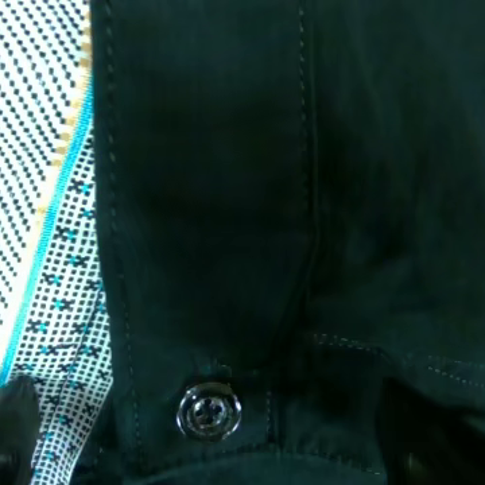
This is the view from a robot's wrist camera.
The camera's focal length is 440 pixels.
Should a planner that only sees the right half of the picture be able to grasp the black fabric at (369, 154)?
yes

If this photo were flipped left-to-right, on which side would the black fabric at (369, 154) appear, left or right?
left

